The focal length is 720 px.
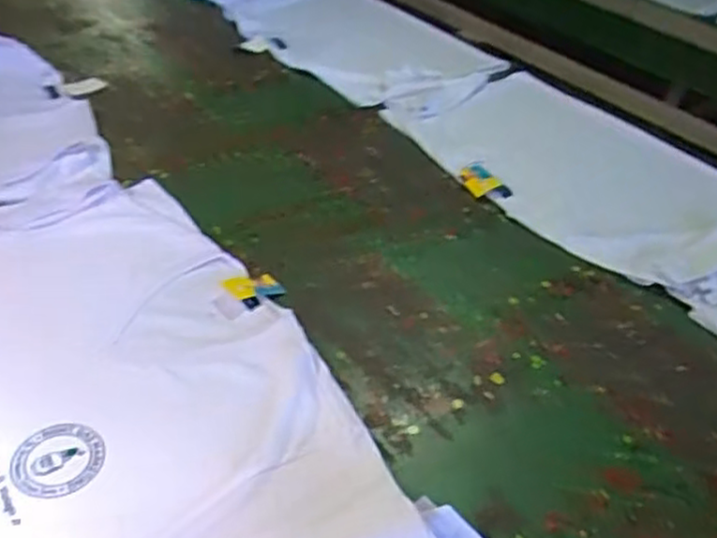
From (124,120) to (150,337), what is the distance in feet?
1.716

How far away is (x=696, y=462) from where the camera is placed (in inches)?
26.49

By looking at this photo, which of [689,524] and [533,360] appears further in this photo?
[533,360]

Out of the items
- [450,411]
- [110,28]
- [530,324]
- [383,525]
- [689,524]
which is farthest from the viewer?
[110,28]

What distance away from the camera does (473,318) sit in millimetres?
801

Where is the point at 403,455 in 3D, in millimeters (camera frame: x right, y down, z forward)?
(40, 168, 652)

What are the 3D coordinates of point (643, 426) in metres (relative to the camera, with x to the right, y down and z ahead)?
(0.275, 0.152, 0.702)

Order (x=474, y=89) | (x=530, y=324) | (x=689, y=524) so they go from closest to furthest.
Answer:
(x=689, y=524)
(x=530, y=324)
(x=474, y=89)

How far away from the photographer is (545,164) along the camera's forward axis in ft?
3.520

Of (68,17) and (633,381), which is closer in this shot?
(633,381)

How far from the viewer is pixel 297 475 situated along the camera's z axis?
24.29 inches

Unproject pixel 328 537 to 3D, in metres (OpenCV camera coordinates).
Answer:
(-0.023, 0.208, 0.561)

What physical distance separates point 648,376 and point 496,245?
0.250 m

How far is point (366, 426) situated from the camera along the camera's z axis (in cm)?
66.9

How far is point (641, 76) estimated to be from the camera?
63.87 inches

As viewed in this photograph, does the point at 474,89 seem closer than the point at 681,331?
No

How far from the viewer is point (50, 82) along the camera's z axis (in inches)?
46.07

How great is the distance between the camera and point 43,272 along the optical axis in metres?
0.811

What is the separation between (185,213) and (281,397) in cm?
31.3

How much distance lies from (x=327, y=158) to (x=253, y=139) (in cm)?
12.2

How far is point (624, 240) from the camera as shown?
926mm

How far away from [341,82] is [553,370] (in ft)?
2.208

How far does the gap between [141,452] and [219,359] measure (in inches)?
4.84
